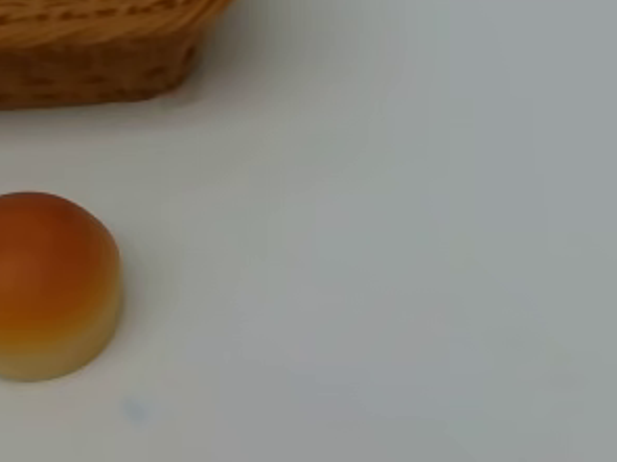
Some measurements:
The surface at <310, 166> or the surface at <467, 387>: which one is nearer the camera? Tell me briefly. The surface at <467, 387> is closer.
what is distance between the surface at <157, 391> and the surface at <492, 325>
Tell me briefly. About 12.3 cm, straight-line.
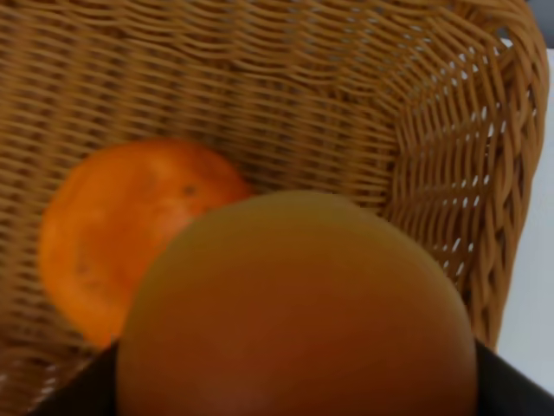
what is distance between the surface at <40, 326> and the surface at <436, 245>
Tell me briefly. About 16.8 cm, straight-line.
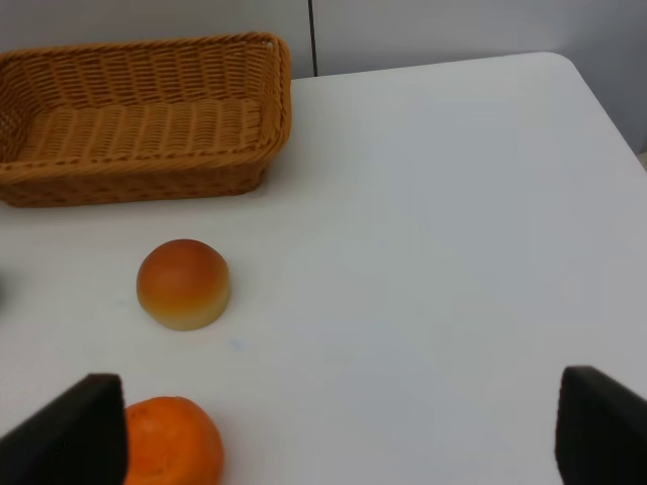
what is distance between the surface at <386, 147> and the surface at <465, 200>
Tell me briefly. About 10.0 cm, straight-line.
